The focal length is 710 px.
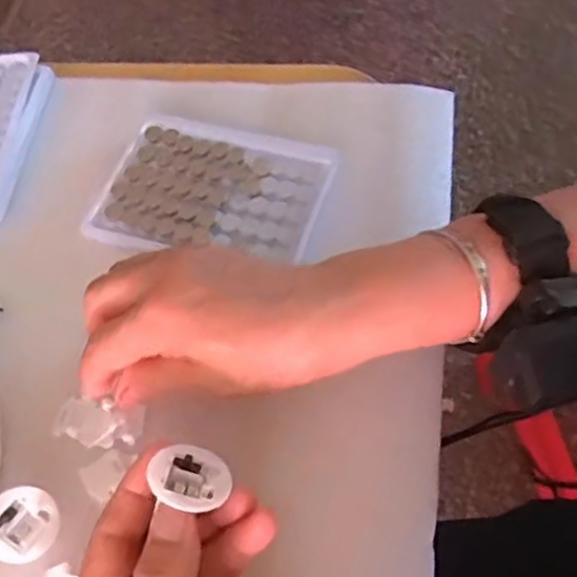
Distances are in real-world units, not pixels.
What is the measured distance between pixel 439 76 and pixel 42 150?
1.213 metres

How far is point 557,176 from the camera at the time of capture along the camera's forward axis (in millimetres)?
1351

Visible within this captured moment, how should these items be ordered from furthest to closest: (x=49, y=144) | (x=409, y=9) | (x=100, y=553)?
1. (x=409, y=9)
2. (x=49, y=144)
3. (x=100, y=553)

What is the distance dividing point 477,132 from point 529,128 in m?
0.100

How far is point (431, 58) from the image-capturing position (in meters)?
1.508

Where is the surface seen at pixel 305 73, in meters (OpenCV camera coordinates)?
(0.011, -0.144, 0.475)

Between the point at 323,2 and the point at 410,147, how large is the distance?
4.273ft

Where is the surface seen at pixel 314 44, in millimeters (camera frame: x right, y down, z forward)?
(57, -528, 1538)

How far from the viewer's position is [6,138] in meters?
0.447

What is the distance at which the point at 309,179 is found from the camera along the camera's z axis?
414 mm

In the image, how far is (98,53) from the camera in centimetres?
158.1

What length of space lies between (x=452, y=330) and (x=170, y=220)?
17.3 centimetres

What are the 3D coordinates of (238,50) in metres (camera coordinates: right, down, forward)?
(-0.109, -0.513, 1.530)

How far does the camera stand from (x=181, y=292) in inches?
11.57

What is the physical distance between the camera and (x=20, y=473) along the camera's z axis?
342mm

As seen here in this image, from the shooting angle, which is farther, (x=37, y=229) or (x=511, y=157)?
(x=511, y=157)

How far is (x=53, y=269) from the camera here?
40.2 centimetres

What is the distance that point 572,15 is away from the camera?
1549 millimetres

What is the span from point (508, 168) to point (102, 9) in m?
0.986

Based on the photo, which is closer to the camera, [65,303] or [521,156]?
[65,303]

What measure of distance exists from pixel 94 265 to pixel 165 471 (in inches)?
6.27

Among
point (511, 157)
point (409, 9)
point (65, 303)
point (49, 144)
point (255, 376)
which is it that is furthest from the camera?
point (409, 9)

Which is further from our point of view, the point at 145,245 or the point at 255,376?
the point at 145,245
